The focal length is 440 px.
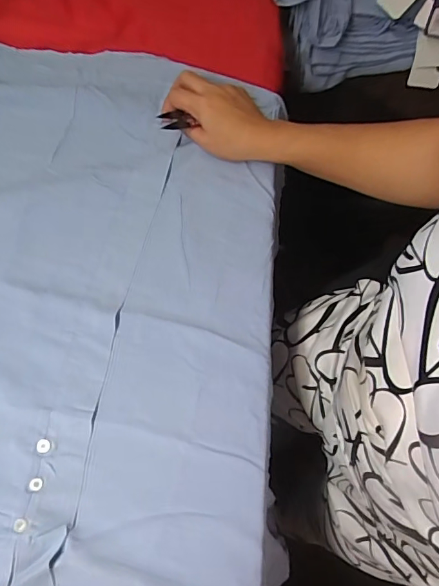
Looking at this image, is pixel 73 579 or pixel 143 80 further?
pixel 143 80

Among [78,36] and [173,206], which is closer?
[173,206]

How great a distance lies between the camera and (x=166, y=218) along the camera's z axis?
0.495 meters

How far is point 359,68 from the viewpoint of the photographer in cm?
69.8

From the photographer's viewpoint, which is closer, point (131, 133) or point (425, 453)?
point (425, 453)

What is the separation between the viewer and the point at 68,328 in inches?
17.24

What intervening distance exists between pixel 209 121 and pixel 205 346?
24.3 cm

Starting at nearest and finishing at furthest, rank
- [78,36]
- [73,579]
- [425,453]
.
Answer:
[425,453] < [73,579] < [78,36]

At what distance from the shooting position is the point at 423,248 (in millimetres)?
295

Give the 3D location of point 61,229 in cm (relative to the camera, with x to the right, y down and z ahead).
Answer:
(-17.0, -6.8, 47.9)

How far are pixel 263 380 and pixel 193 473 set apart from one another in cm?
10.7

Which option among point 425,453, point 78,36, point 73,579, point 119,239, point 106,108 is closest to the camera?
point 425,453

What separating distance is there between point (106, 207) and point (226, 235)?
0.135 meters

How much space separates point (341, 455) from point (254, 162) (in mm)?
349

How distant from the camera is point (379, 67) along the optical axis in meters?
0.697

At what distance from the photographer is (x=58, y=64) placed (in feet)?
1.850

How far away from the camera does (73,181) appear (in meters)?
0.502

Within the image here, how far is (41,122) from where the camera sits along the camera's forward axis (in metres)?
0.538

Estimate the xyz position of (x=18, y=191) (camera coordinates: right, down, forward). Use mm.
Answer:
(-221, -111, 492)

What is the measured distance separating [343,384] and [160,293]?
0.209m

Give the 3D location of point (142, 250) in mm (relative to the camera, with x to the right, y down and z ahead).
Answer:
(-82, -45, 478)

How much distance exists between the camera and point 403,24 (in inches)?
25.54

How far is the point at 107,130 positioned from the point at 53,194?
0.334ft
